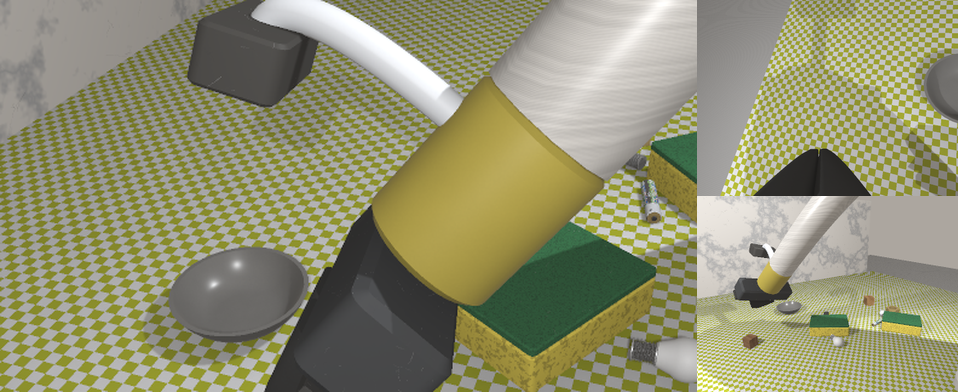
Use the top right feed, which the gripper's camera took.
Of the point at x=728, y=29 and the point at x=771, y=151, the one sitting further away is the point at x=728, y=29.
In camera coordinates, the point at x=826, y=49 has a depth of 0.262 m.
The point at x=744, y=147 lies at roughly 0.250 m from the camera.
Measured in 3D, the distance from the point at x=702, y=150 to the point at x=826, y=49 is 1.259 m.
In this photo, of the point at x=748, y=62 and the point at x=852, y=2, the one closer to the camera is the point at x=852, y=2.
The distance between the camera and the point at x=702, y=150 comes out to 1.091 m.
